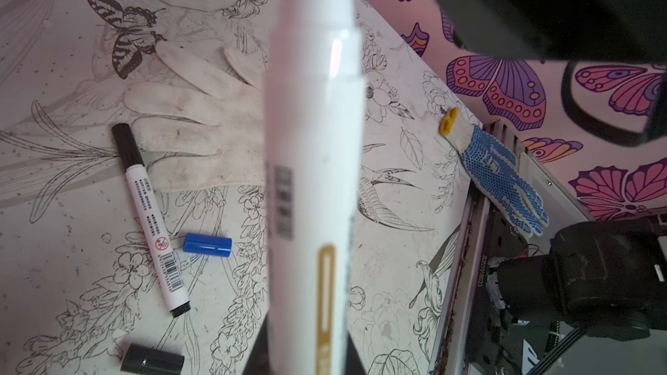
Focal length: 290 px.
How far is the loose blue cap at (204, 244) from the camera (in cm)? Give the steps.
True size ≈ 3.5 cm
Endpoints: (183, 241), (232, 248)
Size in the image = sqrt((232 - 183)^2 + (248 - 241)^2) = 49 px
Depth = focal length * true size / size in the image = 290 * 3.5 / 49 = 20.7 cm
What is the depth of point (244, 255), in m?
0.237
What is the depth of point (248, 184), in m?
0.257
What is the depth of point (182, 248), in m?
0.218
